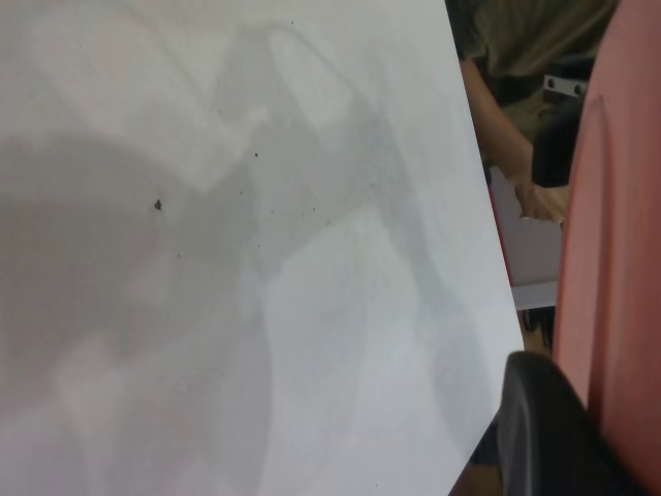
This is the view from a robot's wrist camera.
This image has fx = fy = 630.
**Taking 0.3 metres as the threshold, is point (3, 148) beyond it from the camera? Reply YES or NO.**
NO

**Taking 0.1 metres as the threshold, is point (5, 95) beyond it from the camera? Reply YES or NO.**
YES

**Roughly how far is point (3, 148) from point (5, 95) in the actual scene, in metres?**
0.011

